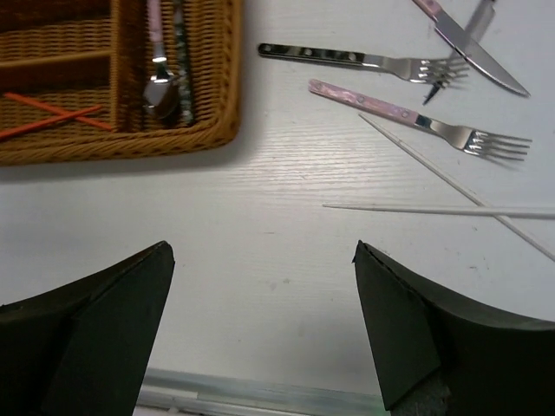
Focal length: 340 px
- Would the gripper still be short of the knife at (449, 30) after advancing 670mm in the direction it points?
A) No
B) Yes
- A
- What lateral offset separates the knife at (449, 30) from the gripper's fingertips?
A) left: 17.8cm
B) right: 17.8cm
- B
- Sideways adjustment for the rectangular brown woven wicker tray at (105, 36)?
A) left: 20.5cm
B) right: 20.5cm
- A
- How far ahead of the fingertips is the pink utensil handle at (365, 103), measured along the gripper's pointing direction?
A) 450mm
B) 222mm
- B
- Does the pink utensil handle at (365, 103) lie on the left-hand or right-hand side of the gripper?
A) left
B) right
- B
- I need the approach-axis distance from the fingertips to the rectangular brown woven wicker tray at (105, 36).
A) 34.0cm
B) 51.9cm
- A
